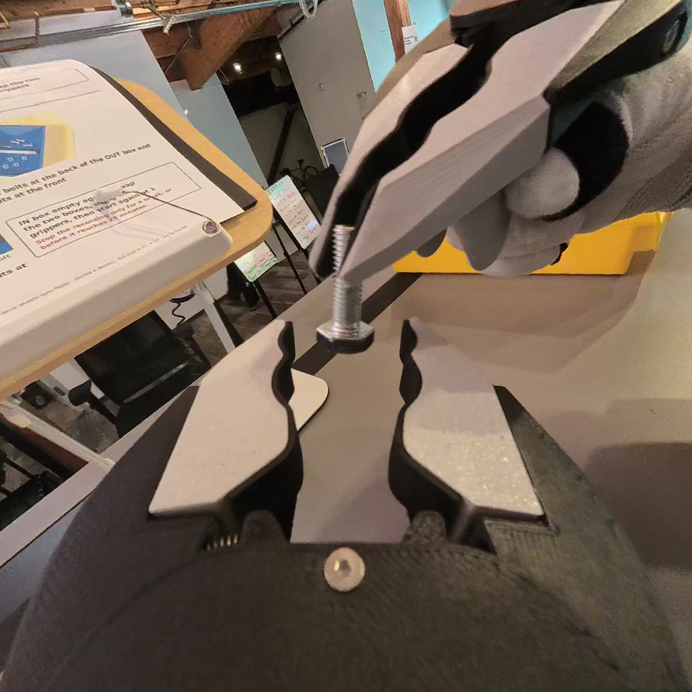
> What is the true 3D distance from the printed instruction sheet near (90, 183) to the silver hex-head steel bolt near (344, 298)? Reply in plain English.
My estimate is 27.3 centimeters.
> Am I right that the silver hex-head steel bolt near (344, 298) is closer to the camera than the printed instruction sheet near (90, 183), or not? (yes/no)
yes
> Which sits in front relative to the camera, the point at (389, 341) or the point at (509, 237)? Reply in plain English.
The point at (509, 237) is nearer the lens.
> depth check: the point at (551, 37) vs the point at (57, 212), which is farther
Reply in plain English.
The more distant is the point at (57, 212).
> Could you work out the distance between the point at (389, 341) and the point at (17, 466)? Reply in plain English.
About 239.3 centimeters, straight-line.
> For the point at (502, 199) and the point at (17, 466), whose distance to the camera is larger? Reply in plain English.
The point at (17, 466), I'd say.
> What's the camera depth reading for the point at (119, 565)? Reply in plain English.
Roughly 5.2 centimeters.
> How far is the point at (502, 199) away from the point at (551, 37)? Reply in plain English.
I get 4.0 centimeters.
